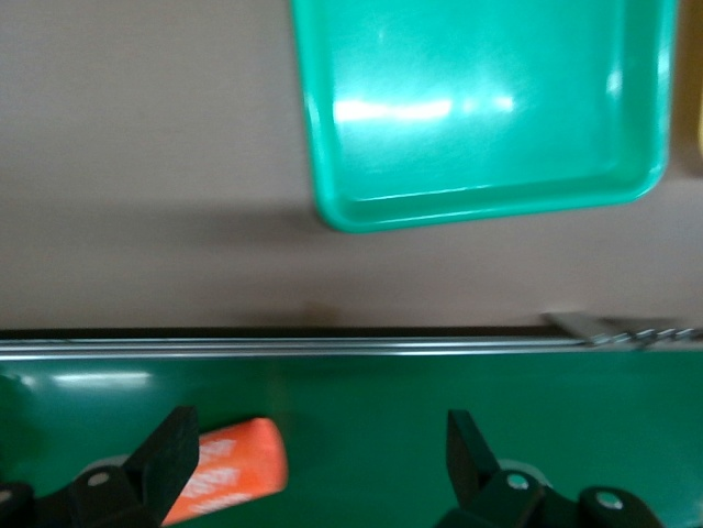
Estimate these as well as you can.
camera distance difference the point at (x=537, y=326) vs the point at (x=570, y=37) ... 5 cm
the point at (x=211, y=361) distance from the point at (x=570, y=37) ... 34 cm
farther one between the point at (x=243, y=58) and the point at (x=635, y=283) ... the point at (x=635, y=283)
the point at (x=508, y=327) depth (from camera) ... 36 cm
